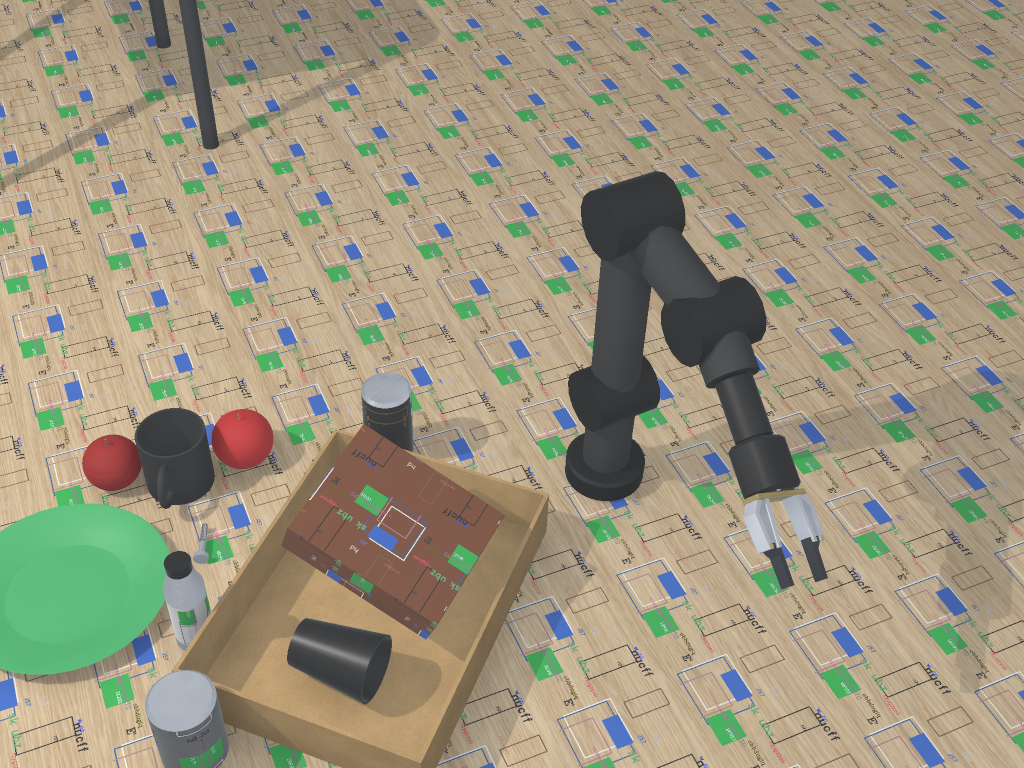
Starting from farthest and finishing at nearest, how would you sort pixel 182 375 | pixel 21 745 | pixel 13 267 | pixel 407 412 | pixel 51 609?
pixel 13 267 > pixel 182 375 > pixel 407 412 > pixel 51 609 > pixel 21 745

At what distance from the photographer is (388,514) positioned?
144.5cm

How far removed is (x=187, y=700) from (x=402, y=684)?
25.8 cm

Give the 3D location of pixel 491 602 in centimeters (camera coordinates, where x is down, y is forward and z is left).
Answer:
(27.0, 154.7, 2.5)

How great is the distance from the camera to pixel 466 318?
1929mm

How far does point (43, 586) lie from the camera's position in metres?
1.54

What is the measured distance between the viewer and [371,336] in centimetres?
189.3

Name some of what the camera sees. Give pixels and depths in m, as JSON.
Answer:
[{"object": "can", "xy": [389, 408], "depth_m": 1.622}, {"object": "mug", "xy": [179, 470], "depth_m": 1.603}]

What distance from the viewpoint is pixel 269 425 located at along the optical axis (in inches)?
66.16

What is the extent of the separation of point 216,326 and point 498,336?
0.43m

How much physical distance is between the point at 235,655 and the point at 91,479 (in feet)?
1.08

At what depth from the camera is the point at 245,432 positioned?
1.65 m

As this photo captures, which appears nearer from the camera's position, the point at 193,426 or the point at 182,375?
the point at 193,426

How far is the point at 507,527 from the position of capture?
5.355 ft

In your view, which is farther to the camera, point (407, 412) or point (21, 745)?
point (407, 412)

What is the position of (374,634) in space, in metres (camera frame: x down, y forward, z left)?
(0.284, 1.421, 0.156)

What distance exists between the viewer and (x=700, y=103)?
239.3 centimetres

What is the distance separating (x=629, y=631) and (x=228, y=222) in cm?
100.8
